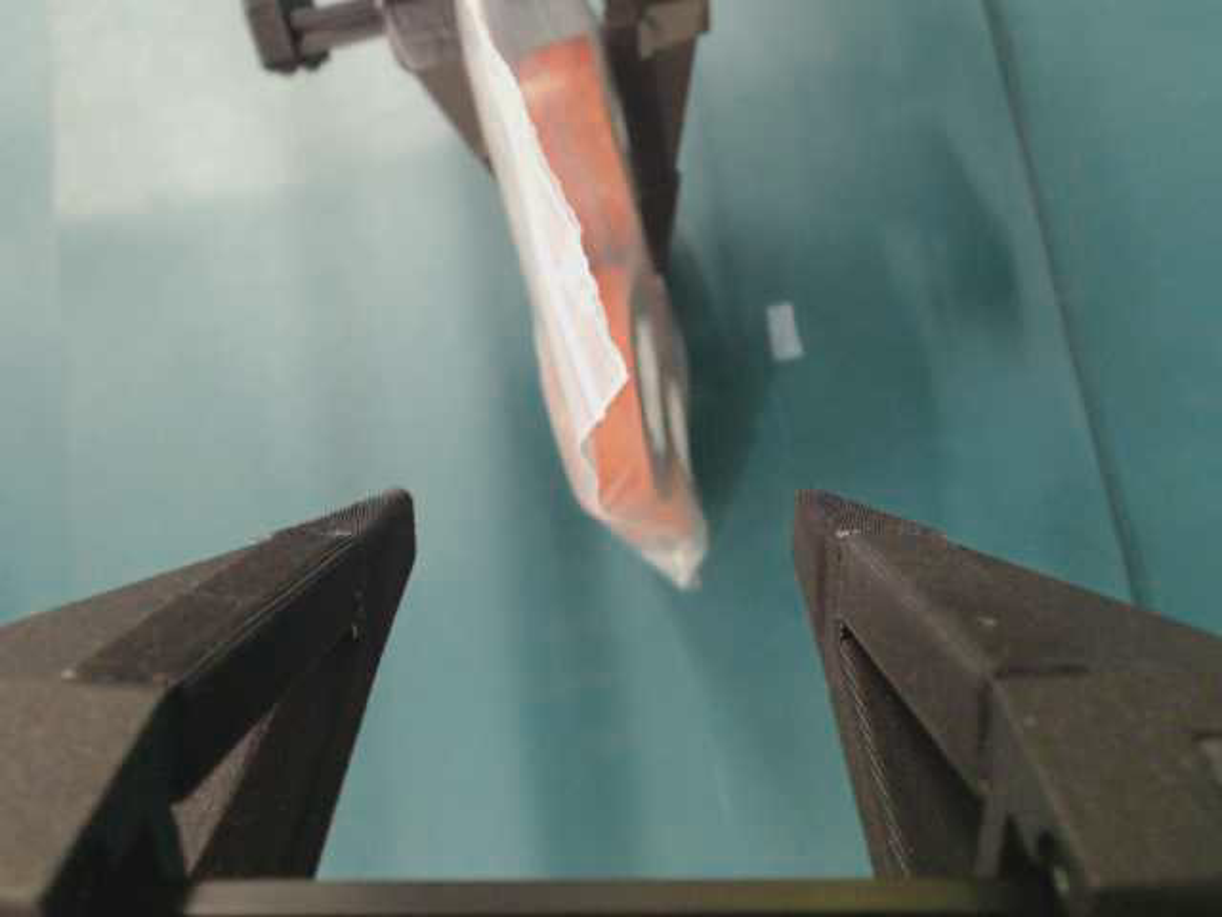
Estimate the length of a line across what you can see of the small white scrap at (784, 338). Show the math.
Actual span ≈ 1.9 cm
Endpoints: (778, 305), (789, 361)
Span in pixels = √((789 − 778)² + (361 − 305)²) = 57 px
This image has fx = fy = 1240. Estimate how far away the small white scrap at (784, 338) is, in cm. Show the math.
Distance from the camera = focal length × actual span ÷ span in pixels = 1240 × 1.9 ÷ 57 = 41.3 cm
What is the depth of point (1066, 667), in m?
0.090
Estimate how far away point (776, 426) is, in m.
0.392
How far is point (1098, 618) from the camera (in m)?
0.100
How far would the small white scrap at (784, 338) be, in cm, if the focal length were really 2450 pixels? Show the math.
Distance from the camera = focal length × actual span ÷ span in pixels = 2450 × 1.9 ÷ 57 = 81.7 cm
